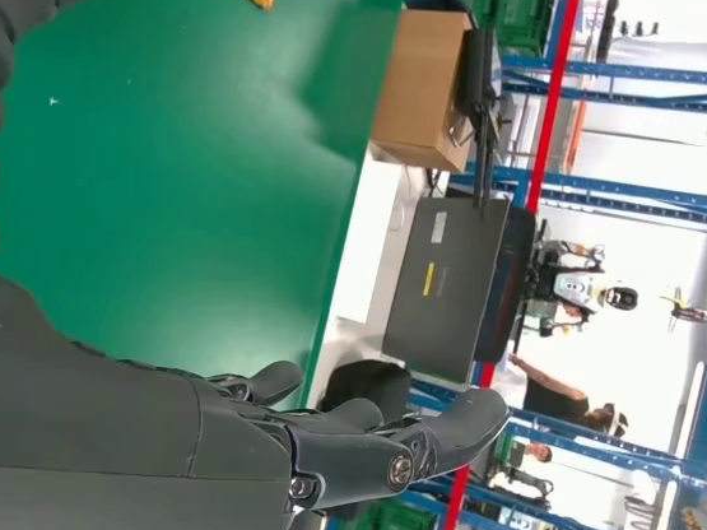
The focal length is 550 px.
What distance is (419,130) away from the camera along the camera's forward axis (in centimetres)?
85.3

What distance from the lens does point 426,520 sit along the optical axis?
8.518 ft

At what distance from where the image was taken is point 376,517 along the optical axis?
261.7 centimetres

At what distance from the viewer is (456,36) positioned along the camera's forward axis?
82.7cm

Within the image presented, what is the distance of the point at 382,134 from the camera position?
87.7 cm

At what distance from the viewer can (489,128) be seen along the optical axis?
84.5 cm

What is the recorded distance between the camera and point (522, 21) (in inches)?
93.31
